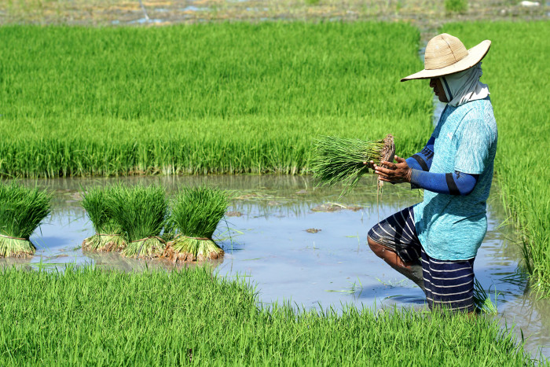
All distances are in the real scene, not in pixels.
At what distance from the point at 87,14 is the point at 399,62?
65.5 feet

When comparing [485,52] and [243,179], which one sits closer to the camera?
[485,52]

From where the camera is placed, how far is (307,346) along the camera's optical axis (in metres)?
6.08

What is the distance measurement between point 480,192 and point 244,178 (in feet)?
28.7

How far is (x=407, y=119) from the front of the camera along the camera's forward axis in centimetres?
1859

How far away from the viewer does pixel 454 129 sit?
6.72 m

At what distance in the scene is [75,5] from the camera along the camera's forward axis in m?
48.0

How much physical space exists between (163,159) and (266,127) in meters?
2.00

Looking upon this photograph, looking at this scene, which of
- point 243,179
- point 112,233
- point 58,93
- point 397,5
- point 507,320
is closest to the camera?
point 507,320

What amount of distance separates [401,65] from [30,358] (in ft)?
64.3

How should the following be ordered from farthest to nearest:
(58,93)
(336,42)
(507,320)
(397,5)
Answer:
(397,5) → (336,42) → (58,93) → (507,320)

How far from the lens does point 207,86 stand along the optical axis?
22.6m

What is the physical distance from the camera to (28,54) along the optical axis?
2728 cm

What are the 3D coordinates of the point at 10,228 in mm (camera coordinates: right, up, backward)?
(-1895, -321, -10453)

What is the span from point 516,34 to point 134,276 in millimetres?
25105

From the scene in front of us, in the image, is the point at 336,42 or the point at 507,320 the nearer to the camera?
the point at 507,320

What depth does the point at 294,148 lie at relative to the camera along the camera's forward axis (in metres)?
15.6

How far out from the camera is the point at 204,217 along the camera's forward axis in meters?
10.2

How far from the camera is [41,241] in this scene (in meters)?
11.3

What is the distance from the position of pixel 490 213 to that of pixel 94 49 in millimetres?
16821

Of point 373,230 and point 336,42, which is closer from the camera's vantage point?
point 373,230

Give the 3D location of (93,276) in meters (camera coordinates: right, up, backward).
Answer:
(-1.04, -0.53, -8.36)

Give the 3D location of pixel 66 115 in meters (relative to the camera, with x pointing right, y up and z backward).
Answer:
(-2.85, 0.92, -19.95)
